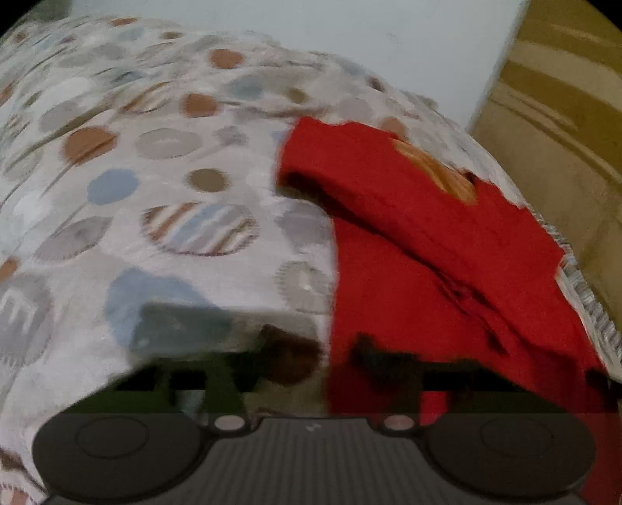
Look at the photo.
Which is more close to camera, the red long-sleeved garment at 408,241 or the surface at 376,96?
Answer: The red long-sleeved garment at 408,241
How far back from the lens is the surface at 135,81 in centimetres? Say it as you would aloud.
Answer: Twenty-five centimetres
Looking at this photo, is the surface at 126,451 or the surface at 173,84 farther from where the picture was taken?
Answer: The surface at 173,84
